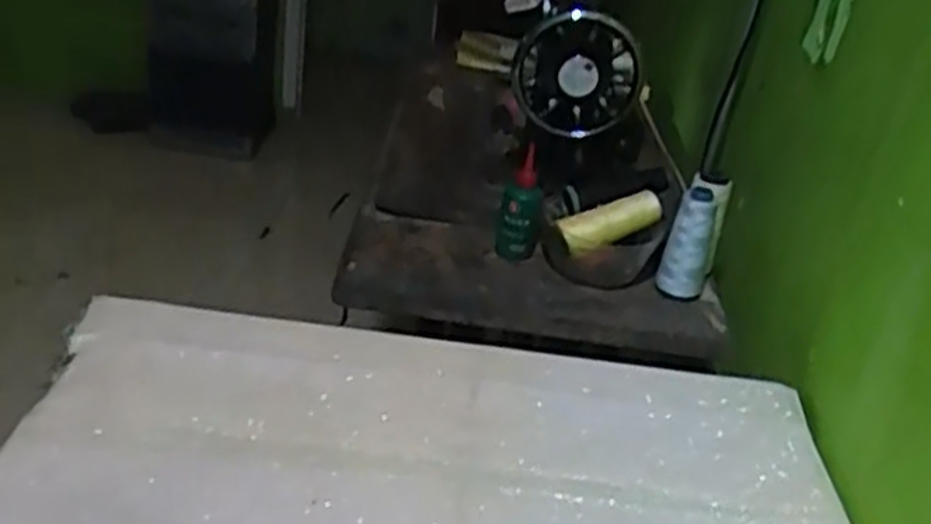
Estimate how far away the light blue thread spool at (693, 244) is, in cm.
98.4
